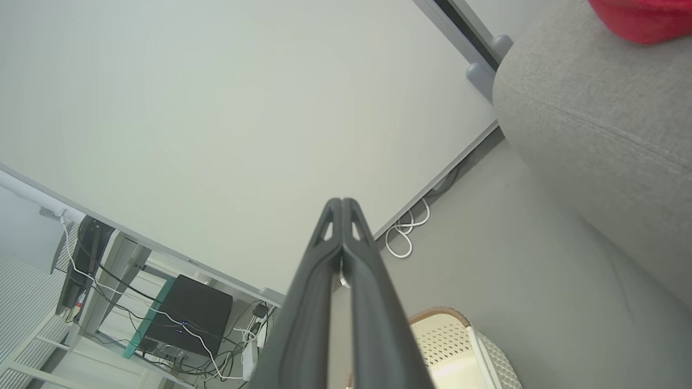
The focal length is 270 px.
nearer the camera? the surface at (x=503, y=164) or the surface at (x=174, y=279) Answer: the surface at (x=503, y=164)
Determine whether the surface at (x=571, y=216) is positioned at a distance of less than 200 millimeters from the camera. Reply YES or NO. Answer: NO
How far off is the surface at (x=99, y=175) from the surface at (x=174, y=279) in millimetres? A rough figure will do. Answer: Around 1552 millimeters.
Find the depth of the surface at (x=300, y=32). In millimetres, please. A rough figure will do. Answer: Somewhere near 565 millimeters.
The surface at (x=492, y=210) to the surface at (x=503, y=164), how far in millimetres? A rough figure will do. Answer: Somewhere around 143 millimeters.
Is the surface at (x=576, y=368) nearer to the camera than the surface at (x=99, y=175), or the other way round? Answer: Going with the surface at (x=576, y=368).
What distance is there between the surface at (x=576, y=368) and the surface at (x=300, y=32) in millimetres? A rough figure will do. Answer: Looks like 783 millimeters.
